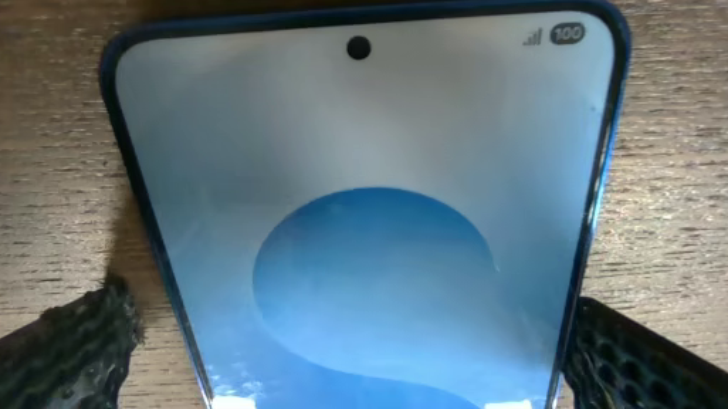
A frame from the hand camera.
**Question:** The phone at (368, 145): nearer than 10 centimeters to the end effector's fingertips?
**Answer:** yep

